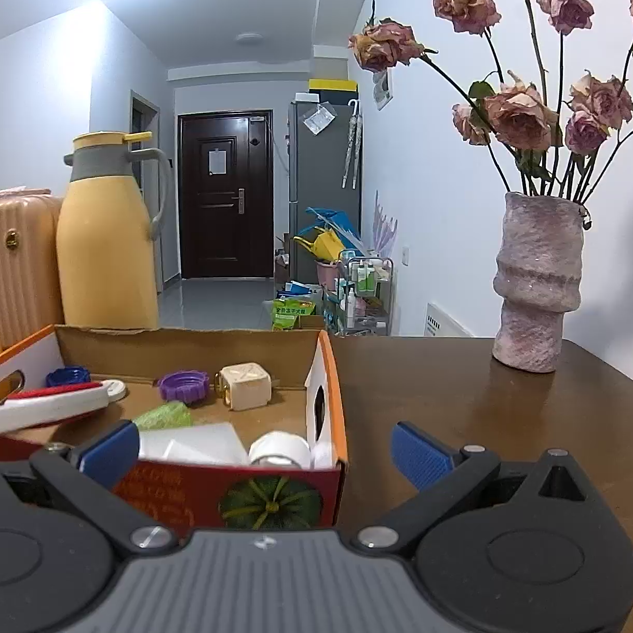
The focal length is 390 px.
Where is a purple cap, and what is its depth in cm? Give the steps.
Pixel: (186, 385)
Opposite edges: (158, 387), (208, 387)
Size in pixels = 208 - 158 = 50 px
True size ~ 5.2 cm
Distance from the camera = focal length * true size / size in pixels = 390 * 5.2 / 50 = 40.6 cm
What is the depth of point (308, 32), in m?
2.906
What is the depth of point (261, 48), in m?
3.320
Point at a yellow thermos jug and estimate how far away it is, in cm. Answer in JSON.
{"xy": [108, 233], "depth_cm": 45.1}
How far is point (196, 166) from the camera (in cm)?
437.9
